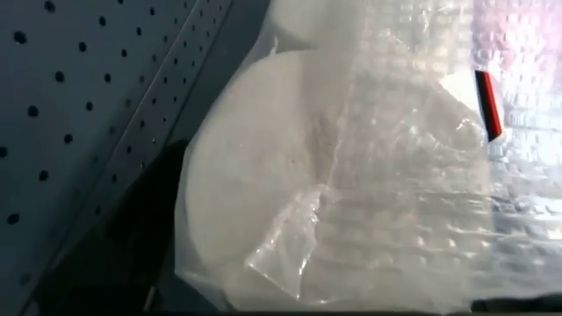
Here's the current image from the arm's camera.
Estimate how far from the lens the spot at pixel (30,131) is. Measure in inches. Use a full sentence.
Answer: Measured from the camera, the spot at pixel (30,131) is 6.8 inches away.
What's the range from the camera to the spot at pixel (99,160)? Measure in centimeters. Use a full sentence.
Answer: Seen from the camera, the spot at pixel (99,160) lies at a depth of 21.7 centimeters.
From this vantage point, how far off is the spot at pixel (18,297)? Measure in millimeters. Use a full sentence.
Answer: In camera coordinates, the spot at pixel (18,297) has a depth of 175 millimeters.
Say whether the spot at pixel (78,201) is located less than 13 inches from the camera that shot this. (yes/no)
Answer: Yes.
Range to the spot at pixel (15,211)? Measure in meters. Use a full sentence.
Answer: From the lens, the spot at pixel (15,211) is about 0.169 meters away.
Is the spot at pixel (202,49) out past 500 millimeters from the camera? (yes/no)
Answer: No.
